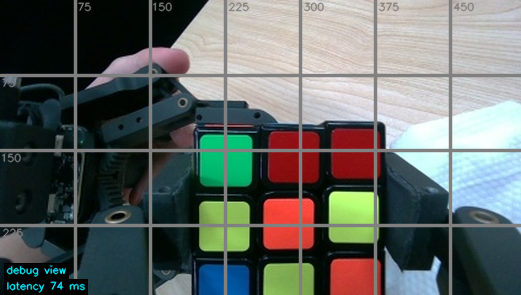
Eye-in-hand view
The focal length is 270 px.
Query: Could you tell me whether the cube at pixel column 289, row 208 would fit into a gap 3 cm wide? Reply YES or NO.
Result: YES
